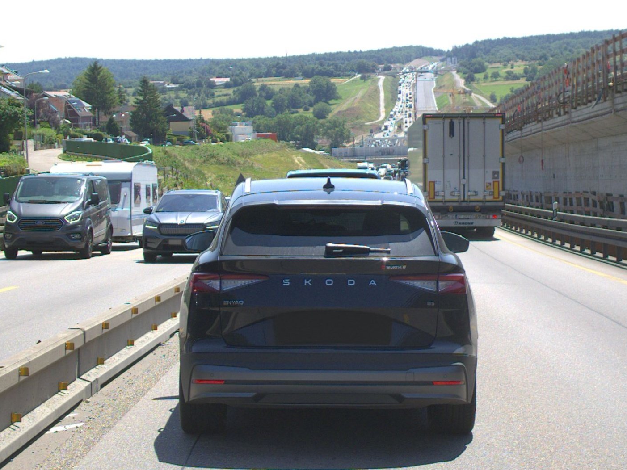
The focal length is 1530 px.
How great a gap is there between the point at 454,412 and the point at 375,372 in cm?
50

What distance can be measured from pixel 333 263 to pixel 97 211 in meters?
28.0

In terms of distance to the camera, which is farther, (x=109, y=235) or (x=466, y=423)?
(x=109, y=235)

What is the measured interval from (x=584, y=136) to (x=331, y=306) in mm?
56859

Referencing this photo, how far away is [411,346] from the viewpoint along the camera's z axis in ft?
27.9

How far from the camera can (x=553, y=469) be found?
8615 mm

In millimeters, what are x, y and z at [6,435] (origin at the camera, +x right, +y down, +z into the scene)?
(-1726, 1123, 8650)

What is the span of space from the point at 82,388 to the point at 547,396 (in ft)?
11.3

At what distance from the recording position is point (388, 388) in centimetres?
837

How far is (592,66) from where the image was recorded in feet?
182

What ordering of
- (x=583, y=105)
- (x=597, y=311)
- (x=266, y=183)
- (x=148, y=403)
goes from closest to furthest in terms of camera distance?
(x=266, y=183) → (x=148, y=403) → (x=597, y=311) → (x=583, y=105)

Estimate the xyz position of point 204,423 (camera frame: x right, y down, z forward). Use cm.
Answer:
(-64, 110, 901)

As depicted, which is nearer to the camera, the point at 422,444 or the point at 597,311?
the point at 422,444

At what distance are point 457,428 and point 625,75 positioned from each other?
40698 millimetres

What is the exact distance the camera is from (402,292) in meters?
8.40

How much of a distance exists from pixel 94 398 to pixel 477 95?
124ft

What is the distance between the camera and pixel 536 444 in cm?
935

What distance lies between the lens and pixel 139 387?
39.2 ft

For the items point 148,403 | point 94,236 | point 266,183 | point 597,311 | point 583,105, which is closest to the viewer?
point 266,183

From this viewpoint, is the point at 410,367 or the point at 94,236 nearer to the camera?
the point at 410,367

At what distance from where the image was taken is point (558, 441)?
949 centimetres

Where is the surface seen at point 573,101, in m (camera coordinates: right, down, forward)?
(10.35, -5.29, 60.88)

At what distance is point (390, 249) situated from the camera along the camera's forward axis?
851cm
